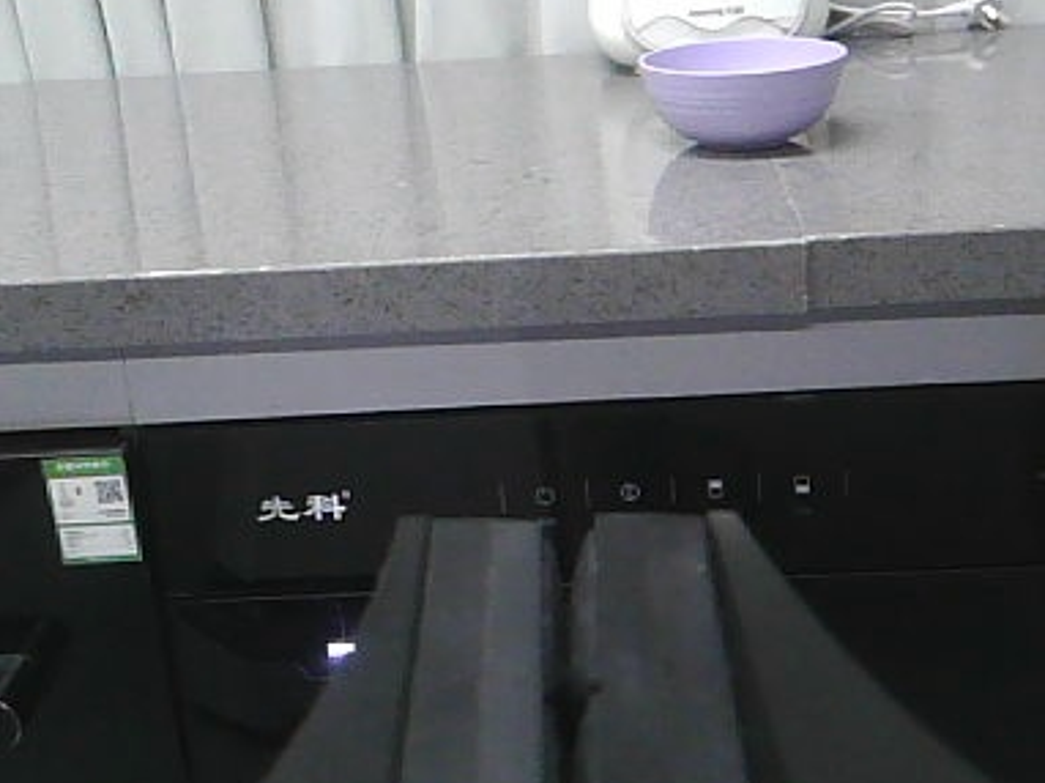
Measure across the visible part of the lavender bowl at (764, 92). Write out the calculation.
Actual span: about 11.5 cm
Endpoints: (651, 99), (834, 89)
Span in pixels = sqrt((834 - 651)^2 + (99 - 89)^2) = 183 px
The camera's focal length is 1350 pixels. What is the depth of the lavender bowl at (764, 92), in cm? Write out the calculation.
Depth = focal length * actual span / span in pixels = 1350 * 11.5 / 183 = 84.8 cm
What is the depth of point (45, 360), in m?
0.738
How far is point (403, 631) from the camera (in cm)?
9.8
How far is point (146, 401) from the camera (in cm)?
74.3
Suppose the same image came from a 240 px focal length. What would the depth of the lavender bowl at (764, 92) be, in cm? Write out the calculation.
Depth = focal length * actual span / span in pixels = 240 * 11.5 / 183 = 15.1 cm
